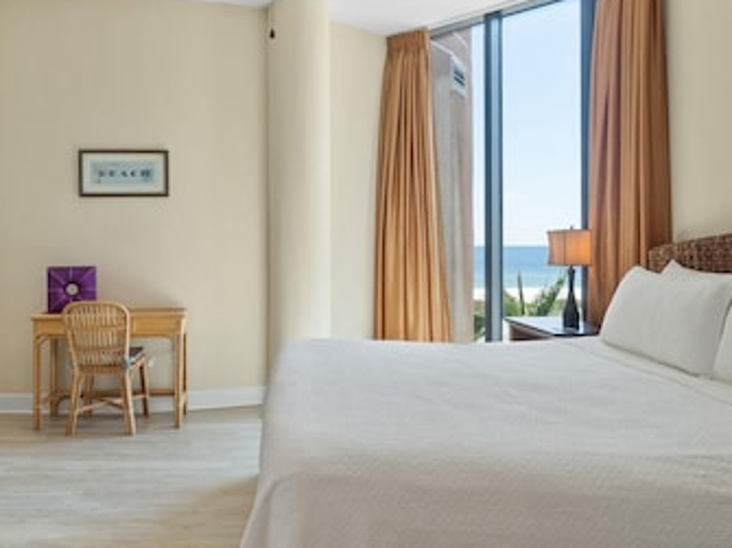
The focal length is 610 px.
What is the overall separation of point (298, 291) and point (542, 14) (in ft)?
8.55

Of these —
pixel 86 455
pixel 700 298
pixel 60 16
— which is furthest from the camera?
pixel 60 16

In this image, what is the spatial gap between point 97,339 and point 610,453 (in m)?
3.05

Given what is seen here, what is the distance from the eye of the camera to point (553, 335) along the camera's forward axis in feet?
11.5

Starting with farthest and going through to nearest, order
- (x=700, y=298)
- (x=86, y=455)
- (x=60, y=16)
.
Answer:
(x=60, y=16)
(x=86, y=455)
(x=700, y=298)

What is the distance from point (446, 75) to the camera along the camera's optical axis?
4946mm

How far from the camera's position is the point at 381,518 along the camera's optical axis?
1.29m

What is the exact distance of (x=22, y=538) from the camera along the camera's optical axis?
227cm

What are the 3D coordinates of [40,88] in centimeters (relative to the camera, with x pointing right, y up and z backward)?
(-231, 131, -399)

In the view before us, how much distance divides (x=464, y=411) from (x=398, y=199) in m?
3.26

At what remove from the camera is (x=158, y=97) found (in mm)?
4176

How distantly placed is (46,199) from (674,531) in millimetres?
4065

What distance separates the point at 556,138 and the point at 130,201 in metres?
2.99

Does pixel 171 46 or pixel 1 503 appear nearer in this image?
pixel 1 503

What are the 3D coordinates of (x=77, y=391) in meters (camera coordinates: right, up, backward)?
(-1.77, -0.72, -3.58)

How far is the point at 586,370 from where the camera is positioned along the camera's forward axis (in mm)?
2432

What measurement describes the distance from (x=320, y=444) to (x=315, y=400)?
15.5 inches

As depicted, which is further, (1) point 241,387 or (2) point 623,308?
(1) point 241,387

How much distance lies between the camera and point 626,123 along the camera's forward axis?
3493 millimetres

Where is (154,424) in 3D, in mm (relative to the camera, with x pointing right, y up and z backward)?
(-1392, -979, -3891)

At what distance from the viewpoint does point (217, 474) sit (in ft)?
10.0

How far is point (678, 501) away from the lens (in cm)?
134

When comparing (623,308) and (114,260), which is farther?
(114,260)
